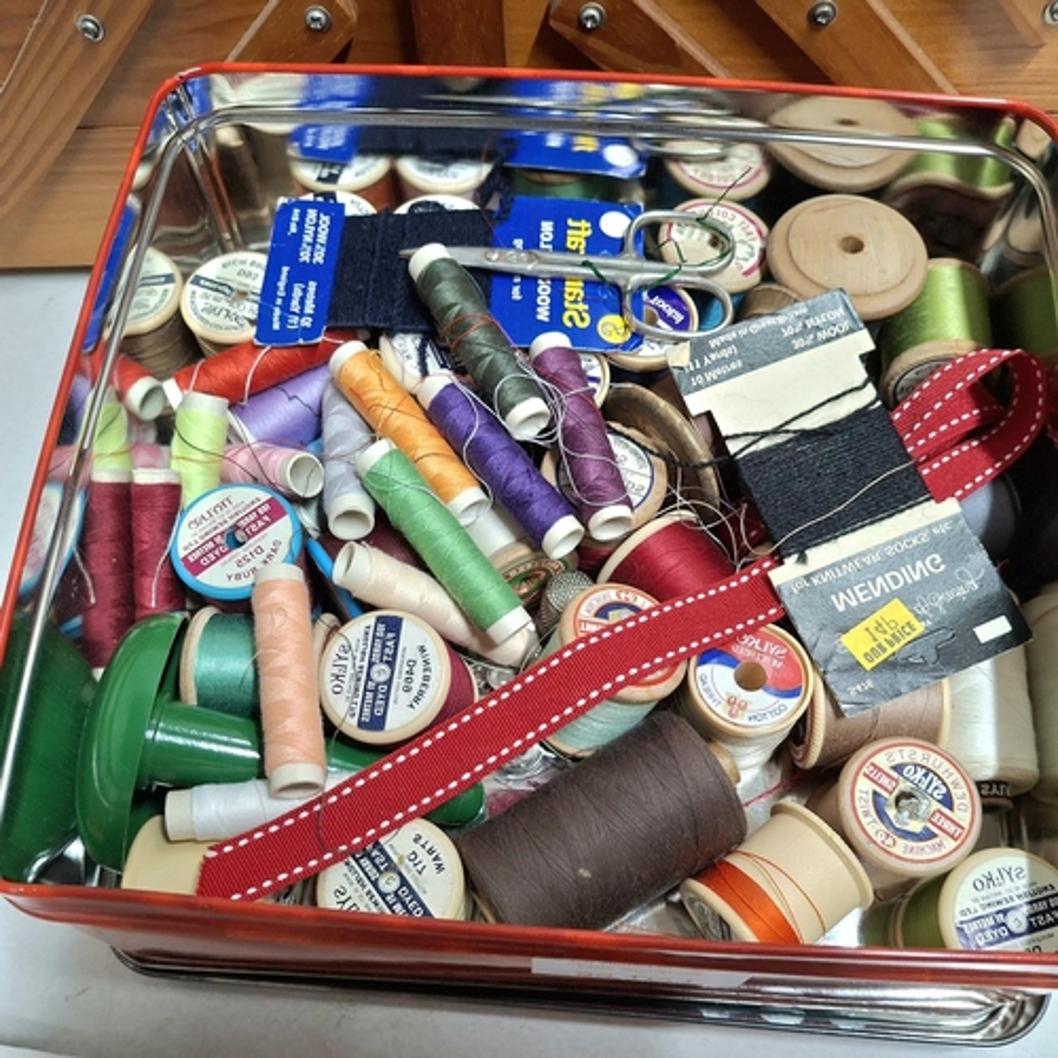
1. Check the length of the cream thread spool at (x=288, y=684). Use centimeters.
Approximately 4.9 cm
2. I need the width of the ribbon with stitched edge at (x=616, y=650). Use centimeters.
Approximately 1.3 cm
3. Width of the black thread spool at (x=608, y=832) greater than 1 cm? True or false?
True
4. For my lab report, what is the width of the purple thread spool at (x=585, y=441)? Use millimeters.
Approximately 11 mm
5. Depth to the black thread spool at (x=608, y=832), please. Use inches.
Approximately 13.2 in
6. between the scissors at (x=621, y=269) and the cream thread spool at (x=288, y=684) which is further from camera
The scissors
